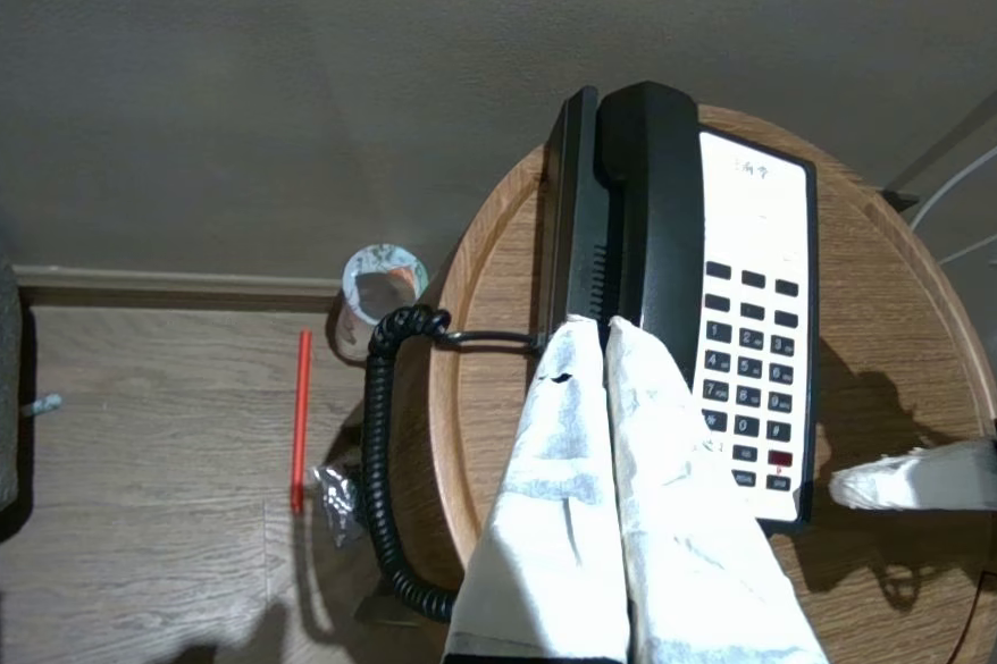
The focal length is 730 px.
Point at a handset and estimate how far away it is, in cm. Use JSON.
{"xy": [648, 150], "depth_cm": 34.0}
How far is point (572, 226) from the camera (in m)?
0.351
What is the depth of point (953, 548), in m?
0.456
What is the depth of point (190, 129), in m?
0.581
